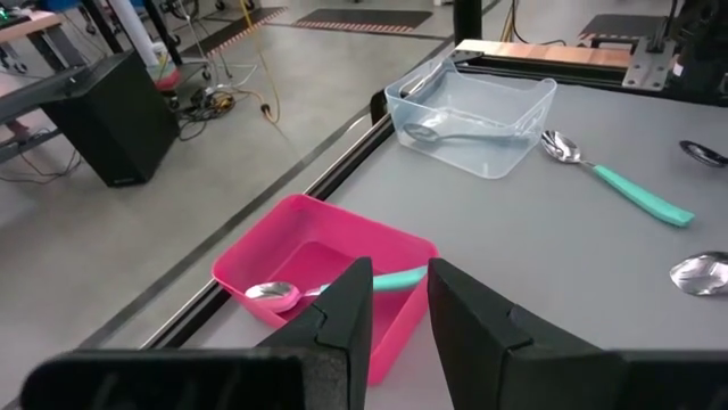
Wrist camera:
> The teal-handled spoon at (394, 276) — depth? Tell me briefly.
Close to 33.7 centimetres.
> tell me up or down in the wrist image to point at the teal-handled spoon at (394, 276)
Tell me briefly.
Down, in the camera frame.
